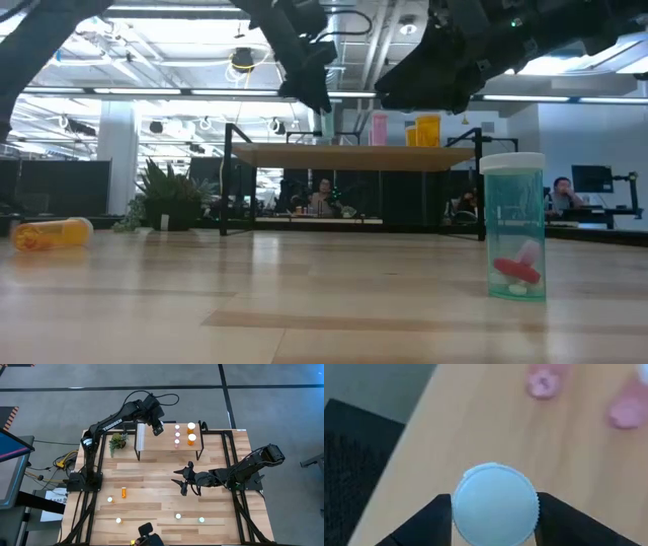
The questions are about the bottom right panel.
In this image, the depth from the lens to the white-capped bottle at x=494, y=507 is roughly 9.8 cm.
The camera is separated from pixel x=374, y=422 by 63.9 cm.
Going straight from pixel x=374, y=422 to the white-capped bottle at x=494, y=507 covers 59.2 cm.
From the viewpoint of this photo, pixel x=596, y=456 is 20.4 cm away.
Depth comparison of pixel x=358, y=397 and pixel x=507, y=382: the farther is pixel x=358, y=397.
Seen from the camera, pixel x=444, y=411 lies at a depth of 21.1 cm.
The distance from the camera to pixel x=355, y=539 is 18.9 cm.
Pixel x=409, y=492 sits 19.6 cm from the camera.
